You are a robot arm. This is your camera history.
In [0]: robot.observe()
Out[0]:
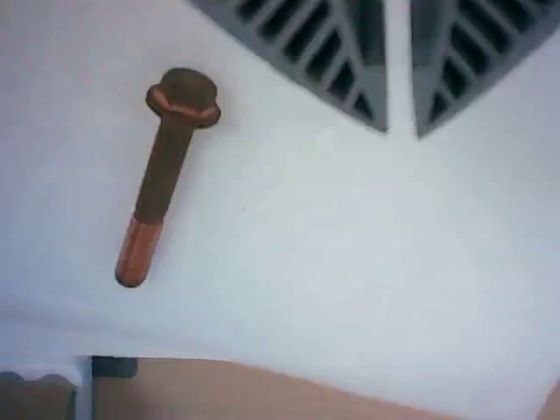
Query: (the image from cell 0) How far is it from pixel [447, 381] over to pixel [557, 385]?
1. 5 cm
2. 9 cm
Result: 1
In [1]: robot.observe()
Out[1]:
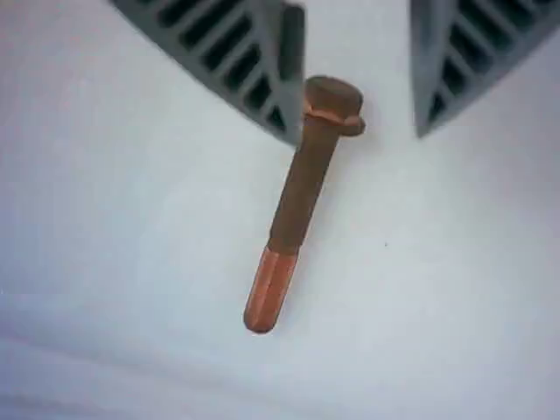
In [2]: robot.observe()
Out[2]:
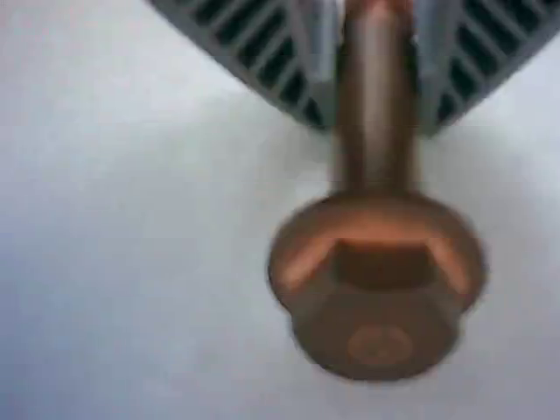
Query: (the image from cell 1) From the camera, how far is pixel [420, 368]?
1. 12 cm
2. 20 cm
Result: 2
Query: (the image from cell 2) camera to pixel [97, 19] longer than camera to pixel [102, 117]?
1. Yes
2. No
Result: 2
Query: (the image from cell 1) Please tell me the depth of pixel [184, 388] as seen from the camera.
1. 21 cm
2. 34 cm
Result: 1
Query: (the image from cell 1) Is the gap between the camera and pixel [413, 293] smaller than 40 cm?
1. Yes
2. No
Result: 1
